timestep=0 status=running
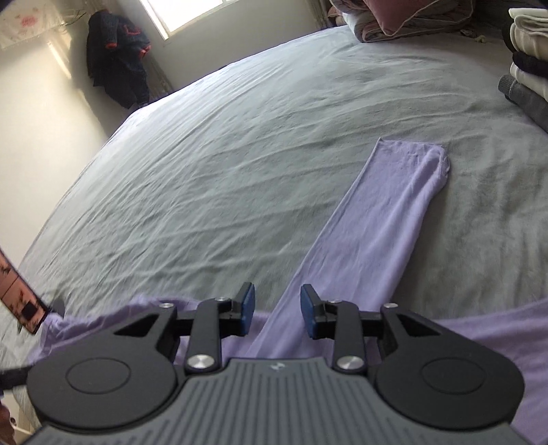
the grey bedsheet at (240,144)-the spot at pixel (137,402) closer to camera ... The spot at pixel (137,402)
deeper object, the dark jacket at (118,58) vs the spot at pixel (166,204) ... The dark jacket at (118,58)
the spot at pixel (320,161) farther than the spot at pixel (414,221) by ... 11 centimeters
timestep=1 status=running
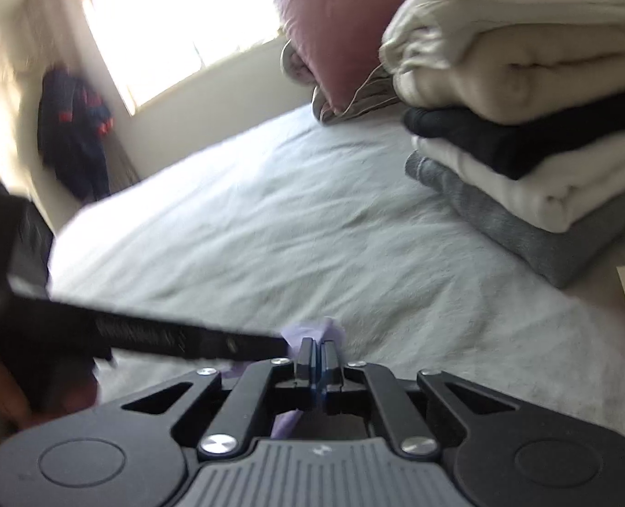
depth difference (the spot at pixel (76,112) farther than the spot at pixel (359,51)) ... 139 centimeters
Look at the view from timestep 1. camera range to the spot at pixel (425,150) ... 28 centimeters
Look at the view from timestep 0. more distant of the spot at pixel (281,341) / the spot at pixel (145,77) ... The spot at pixel (145,77)
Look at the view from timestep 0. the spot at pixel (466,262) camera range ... 15 centimeters
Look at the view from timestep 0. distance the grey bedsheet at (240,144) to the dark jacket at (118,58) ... 233 centimeters
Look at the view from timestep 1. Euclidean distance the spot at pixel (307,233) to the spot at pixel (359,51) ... 46 centimeters
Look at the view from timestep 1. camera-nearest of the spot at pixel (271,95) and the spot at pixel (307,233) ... The spot at pixel (307,233)
